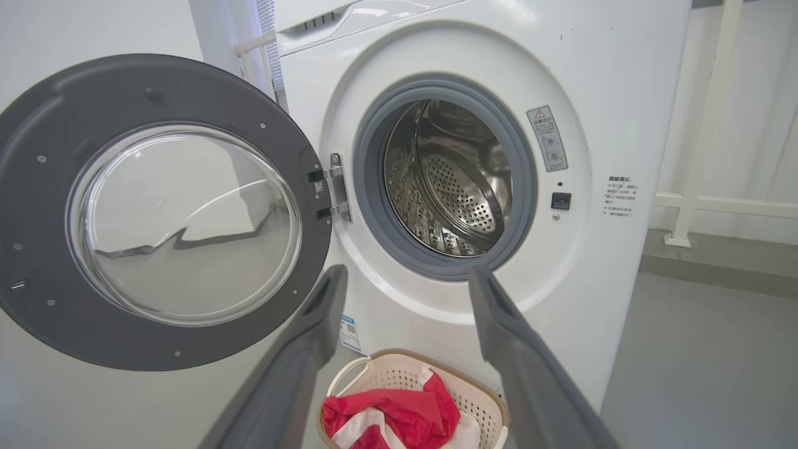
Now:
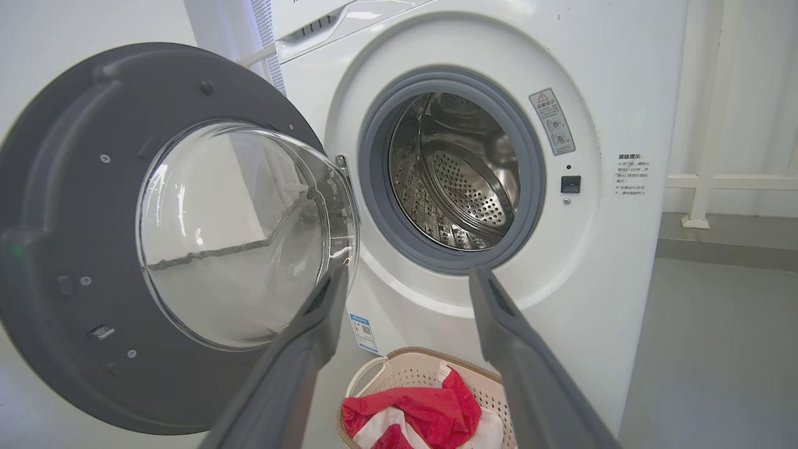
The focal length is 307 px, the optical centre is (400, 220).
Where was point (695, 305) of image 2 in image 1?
[671, 321]
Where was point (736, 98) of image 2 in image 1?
[725, 122]
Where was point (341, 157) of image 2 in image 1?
[337, 155]
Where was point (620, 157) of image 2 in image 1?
[610, 179]
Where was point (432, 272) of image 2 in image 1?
[420, 276]
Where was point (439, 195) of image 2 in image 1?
[432, 198]
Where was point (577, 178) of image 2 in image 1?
[567, 195]
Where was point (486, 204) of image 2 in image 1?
[477, 211]
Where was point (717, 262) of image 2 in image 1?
[695, 281]
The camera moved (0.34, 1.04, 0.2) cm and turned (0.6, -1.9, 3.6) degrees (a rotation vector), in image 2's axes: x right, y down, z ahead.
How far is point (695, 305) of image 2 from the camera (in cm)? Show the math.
Same point in image 1: (671, 321)
Lens distortion: too large to triangulate
Depth ≈ 68.7 cm
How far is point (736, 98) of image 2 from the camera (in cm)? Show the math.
Same point in image 1: (725, 122)
Lens distortion: too large to triangulate
Depth ≈ 74.8 cm
